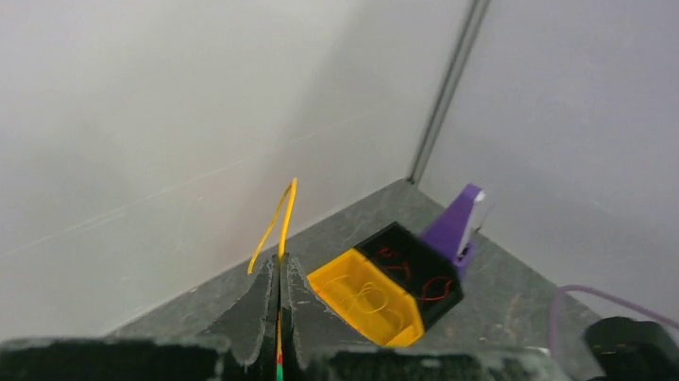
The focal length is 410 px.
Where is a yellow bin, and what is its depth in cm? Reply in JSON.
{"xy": [364, 296], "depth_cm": 73.7}
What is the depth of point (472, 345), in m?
0.696
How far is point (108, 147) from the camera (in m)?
0.479
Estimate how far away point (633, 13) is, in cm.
60.6
